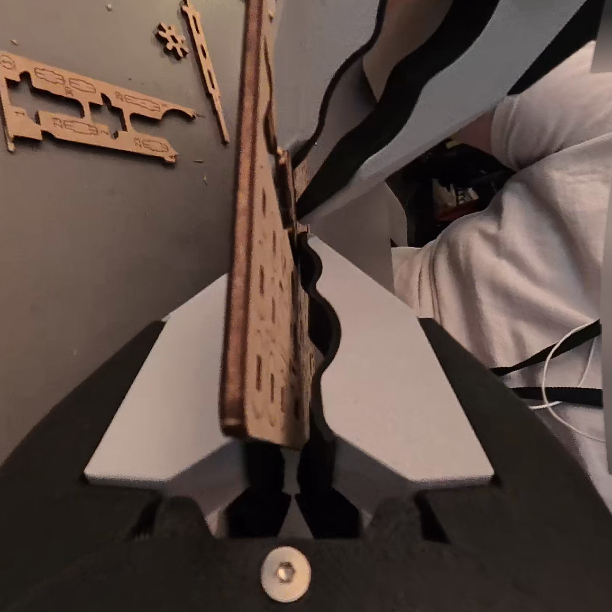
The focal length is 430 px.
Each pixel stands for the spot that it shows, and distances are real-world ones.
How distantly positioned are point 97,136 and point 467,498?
0.163 m

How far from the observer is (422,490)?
0.065m

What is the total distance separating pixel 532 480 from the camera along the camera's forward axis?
66 millimetres

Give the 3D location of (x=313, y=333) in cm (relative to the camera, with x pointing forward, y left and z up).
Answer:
(11.0, -0.2, -0.7)

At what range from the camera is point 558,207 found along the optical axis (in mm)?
336

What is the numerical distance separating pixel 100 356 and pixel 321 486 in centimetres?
11.6

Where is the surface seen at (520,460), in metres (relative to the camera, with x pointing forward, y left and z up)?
(0.069, -0.033, -0.024)

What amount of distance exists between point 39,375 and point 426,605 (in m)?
0.120

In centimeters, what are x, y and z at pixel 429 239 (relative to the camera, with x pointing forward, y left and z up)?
(197.5, -57.7, 31.9)

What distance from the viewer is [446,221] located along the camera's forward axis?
6.472 ft

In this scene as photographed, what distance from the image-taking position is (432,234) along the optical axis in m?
1.955

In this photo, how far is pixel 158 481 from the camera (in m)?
0.065

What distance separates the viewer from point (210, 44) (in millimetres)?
222

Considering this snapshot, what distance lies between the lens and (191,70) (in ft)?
0.674

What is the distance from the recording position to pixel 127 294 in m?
0.154

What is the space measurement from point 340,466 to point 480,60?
3.82 inches

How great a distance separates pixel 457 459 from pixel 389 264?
276 mm
